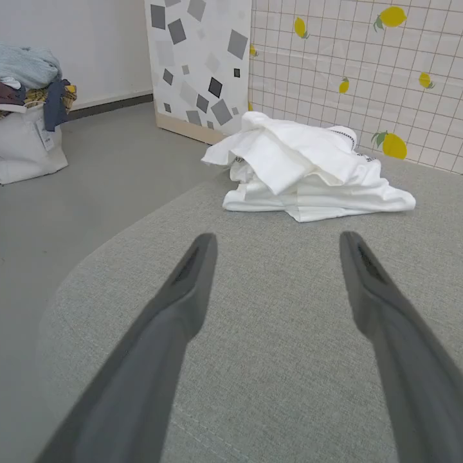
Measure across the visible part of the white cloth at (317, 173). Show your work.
True size ≈ 24.7 cm
Endpoints: (205, 155), (388, 185)
Size in pixels = √((388 − 205)² + (185 − 155)²) = 185 px
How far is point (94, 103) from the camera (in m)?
1.64
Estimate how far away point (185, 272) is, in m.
0.09
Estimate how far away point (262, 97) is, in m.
1.18
